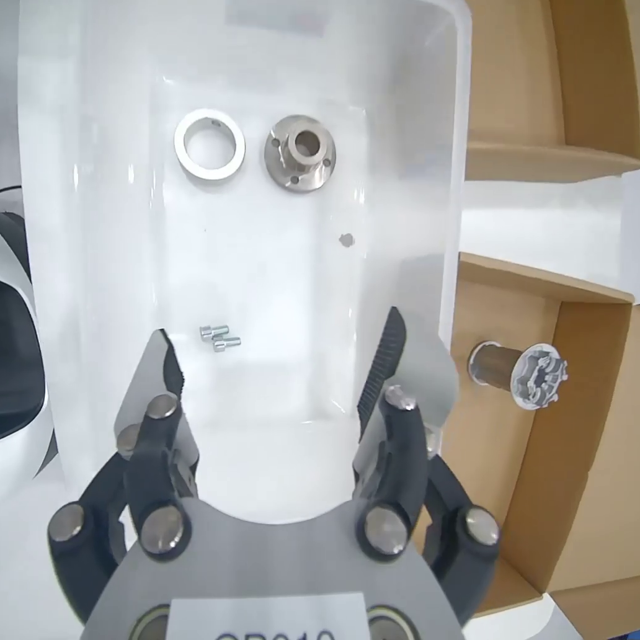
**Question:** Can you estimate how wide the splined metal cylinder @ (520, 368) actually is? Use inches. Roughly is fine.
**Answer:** 2 in.

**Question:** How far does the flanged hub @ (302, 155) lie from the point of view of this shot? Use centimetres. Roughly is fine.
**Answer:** 22 cm.

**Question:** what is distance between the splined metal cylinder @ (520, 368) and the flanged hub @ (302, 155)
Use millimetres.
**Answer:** 247 mm.

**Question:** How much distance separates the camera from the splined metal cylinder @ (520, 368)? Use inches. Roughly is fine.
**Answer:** 10 in.

